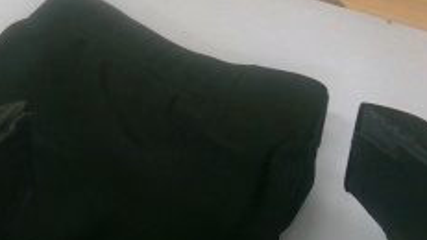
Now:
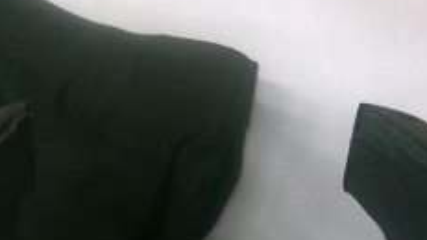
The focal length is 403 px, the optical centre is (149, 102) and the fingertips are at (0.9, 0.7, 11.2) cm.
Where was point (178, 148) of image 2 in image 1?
[271, 151]
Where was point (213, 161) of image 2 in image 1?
[299, 165]
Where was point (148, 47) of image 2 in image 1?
[242, 73]
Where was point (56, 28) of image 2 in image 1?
[165, 54]
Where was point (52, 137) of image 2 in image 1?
[164, 138]
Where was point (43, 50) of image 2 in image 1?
[158, 72]
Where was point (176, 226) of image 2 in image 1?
[274, 208]
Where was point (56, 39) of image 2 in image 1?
[165, 62]
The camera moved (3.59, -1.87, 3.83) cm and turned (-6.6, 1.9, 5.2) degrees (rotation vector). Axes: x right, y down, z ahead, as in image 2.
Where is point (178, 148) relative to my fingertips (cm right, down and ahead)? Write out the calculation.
Match in image 1: (271, 151)
Lens distortion: small
Without the rotation = (271, 151) rotated by (6.6, -1.9, -5.2) degrees = (258, 94)
Disparity in x = 258 - 178 = 80 px
Pixels from centre = 258 - 149 = 109 px
Depth = (focal length × move right - pixels from centre × move ahead) / disparity = (403 × 3.59 - 109 × 3.83) / 80 = (1446.77 - 417.47) / 80 = 1029.3 / 80 = 12.9 cm
Right of the camera = (x - centre x) × depth / focal length = (178 - 149) × 12.9 / 403 = 0.9 cm
Down from the camera = (y - centre y) × depth / focal length = (148 - 102) × 12.9 / 403 = 1.5 cm
From the fingertips = (right, down, depth) - fingertips = (0.9, 1.5, 12.9) - (0.9, 0.7, 11.2) = (0.0, 0.8, 1.7) cm
Would the fingertips close on that exact spot? maybe
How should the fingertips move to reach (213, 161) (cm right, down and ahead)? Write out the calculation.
Match in image 1: (299, 165)
Lens distortion: small
Without the rotation = (299, 165) rotated by (6.6, -1.9, -5.2) degrees = (286, 105)
Disparity in x = 286 - 213 = 73 px
Pixels from centre = 286 - 149 = 137 px
Depth = (focal length × move right - pixels from centre × move ahead) / disparity = (403 × 3.59 - 137 × 3.83) / 73 = (1446.77 - 524.71) / 73 = 922.06 / 73 = 12.6 cm
Right of the camera = (x - centre x) × depth / focal length = (213 - 149) × 12.6 / 403 = 2.0 cm
Down from the camera = (y - centre y) × depth / focal length = (161 - 102) × 12.6 / 403 = 1.8 cm
From the fingertips = (right, down, depth) - fingertips = (2.0, 1.8, 12.6) - (0.9, 0.7, 11.2) = (1.1, 1.1, 1.4) cm
Would the fingertips close on that exact spot? maybe
